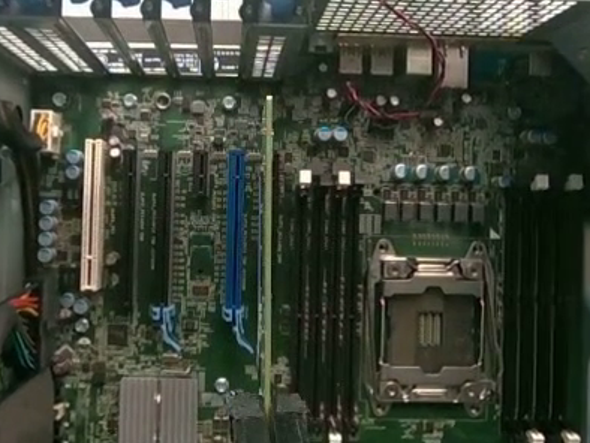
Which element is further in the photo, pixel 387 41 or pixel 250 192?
pixel 250 192

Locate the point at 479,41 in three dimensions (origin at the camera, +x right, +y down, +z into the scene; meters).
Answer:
(0.102, -0.100, 0.331)

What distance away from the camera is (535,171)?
1.206 feet

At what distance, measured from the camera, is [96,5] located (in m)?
0.232

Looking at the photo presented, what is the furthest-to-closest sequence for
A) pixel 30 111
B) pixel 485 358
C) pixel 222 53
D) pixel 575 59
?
pixel 485 358 > pixel 30 111 > pixel 575 59 > pixel 222 53

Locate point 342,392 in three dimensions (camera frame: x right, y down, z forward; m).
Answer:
(0.027, 0.100, 0.355)

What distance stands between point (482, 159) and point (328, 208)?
99mm

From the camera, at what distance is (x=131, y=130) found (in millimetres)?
340

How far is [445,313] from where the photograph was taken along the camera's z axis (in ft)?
1.185

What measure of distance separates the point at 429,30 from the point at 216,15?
5.13 inches

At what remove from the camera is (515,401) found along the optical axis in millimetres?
366

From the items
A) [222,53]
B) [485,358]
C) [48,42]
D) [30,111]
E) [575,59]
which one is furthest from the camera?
[485,358]

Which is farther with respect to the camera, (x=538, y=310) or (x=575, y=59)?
(x=538, y=310)

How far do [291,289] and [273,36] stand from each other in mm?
155

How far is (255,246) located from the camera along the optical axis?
0.351 metres

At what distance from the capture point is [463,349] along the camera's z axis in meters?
0.363

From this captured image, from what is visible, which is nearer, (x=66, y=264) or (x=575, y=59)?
(x=575, y=59)

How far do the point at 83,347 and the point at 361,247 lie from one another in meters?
0.175

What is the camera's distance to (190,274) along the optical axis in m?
0.346

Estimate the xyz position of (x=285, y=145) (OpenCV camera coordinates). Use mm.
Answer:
(-6, -45, 352)

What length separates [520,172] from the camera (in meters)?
0.366

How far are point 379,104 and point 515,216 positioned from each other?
10.7 centimetres

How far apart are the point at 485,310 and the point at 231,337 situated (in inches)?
5.97
